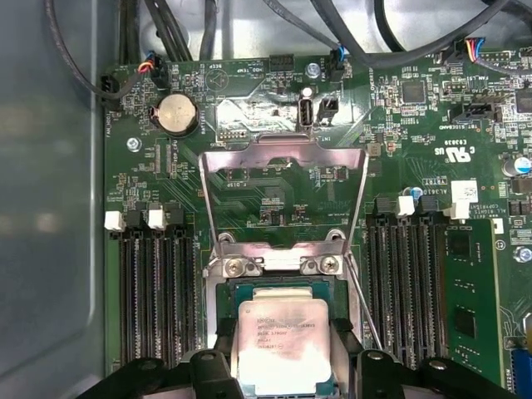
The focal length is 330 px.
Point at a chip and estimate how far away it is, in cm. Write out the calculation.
Pixel: (412, 87)
Edges: (402, 91), (424, 91)
Apparent size = 424 - 402 = 22 px
True size ≈ 1.1 cm
Distance from the camera = focal length · true size / apparent size = 330 · 1.1 / 22 = 16.5 cm
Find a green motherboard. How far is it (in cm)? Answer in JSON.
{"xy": [440, 126], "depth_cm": 16.8}
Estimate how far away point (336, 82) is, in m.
0.171
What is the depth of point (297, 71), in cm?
17.2
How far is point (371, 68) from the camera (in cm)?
17.2
